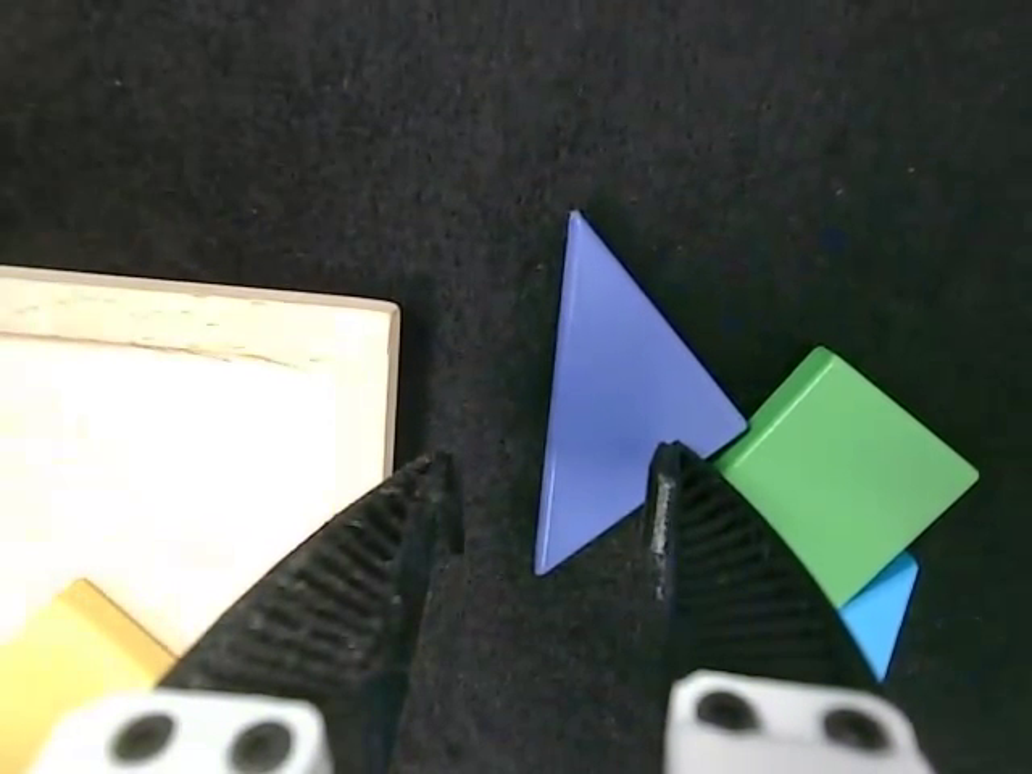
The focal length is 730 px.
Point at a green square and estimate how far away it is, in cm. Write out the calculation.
Position in the image: (848, 470)
Edge pixels: (768, 400), (910, 543)
Apparent size = √((910 - 768)² + (543 - 400)²) = 202 px
True size ≈ 3.6 cm
Depth = focal length · true size / apparent size = 730 · 3.6 / 202 = 13.0 cm
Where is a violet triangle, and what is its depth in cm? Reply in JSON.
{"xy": [621, 397], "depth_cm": 12.5}
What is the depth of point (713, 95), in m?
0.119
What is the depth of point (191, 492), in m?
0.141
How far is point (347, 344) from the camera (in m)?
0.130
